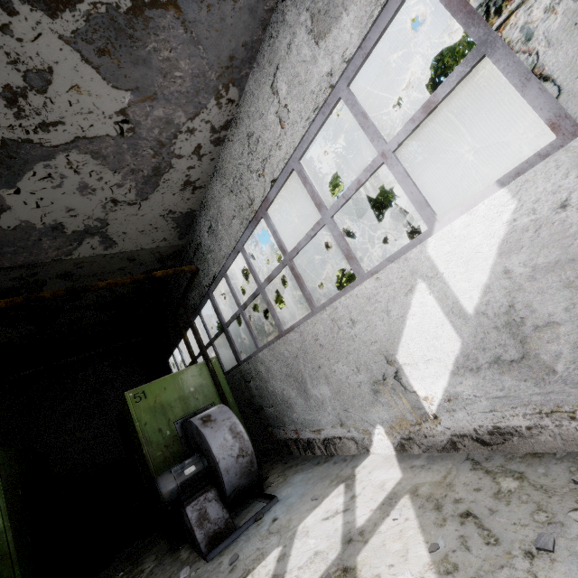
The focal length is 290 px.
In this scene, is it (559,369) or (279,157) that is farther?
(279,157)

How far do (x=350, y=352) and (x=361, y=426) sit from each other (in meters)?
1.40

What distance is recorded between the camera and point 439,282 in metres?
3.53

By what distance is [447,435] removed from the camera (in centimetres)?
391

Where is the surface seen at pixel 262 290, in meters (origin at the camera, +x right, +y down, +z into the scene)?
(-0.61, 0.03, 6.64)

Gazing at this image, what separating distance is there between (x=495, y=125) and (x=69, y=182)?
909 cm

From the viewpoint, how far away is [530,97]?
2.59 metres

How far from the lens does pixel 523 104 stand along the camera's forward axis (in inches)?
278

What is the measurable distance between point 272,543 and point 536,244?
4.84 metres

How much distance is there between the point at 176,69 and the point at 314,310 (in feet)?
15.1

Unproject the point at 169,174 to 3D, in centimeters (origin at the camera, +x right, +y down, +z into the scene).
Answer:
(-269, -257, 649)

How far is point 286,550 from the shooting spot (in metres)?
3.65

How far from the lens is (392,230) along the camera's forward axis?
911cm

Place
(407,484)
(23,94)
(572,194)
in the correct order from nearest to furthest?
1. (572,194)
2. (407,484)
3. (23,94)

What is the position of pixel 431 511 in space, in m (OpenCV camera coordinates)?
(1.51, 2.37, 3.07)

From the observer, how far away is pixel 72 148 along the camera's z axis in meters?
4.99

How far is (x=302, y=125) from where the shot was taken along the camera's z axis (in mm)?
4594

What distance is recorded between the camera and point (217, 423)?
5238 mm

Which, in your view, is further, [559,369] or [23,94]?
[23,94]

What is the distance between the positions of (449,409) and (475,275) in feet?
6.01

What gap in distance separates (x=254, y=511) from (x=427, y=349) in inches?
168

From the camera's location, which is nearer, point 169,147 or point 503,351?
point 503,351

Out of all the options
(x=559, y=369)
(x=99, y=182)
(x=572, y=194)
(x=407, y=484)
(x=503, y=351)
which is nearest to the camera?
(x=572, y=194)
